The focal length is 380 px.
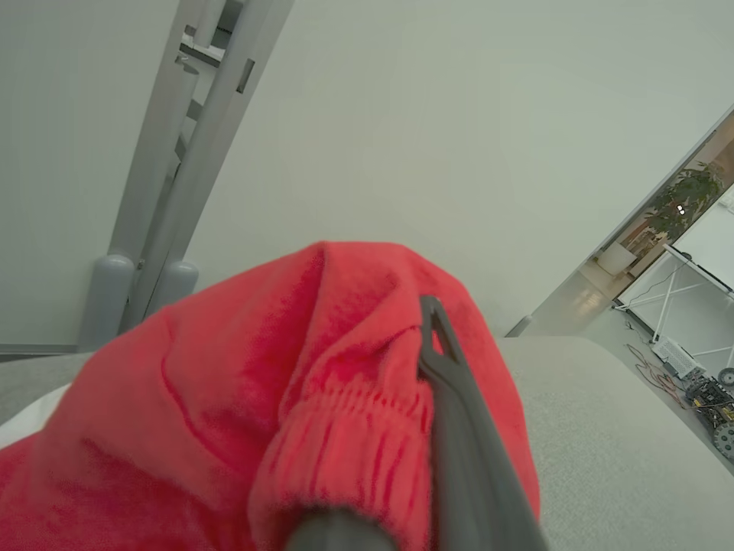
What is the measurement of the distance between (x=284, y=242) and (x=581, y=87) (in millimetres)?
544

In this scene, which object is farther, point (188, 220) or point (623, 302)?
point (623, 302)

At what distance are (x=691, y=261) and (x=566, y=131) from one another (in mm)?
3304

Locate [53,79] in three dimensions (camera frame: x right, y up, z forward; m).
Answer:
(-0.268, 0.168, 0.331)

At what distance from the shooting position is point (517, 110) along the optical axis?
561 mm

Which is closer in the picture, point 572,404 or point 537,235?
point 572,404

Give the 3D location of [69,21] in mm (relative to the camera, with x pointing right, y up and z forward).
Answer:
(-242, 206, 311)

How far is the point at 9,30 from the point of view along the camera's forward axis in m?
0.299

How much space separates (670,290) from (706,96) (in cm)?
293.8

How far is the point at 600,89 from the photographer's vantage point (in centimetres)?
60.4

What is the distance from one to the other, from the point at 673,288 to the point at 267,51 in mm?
3768

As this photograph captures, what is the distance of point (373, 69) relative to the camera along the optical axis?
0.437m

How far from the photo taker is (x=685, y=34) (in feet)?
1.945

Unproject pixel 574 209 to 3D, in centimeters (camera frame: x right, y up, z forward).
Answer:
(48.3, 15.4, 82.7)

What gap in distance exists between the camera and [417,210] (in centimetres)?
61.9

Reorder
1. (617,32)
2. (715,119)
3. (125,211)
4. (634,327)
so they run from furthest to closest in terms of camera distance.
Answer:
(634,327)
(715,119)
(617,32)
(125,211)

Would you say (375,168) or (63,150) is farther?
(375,168)

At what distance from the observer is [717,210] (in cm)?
281.7

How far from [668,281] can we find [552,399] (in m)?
3.486

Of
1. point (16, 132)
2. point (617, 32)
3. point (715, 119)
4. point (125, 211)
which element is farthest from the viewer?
point (715, 119)

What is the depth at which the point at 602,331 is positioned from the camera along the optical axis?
2.546 metres

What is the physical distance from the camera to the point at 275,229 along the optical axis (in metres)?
0.532

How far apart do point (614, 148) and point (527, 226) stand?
236mm
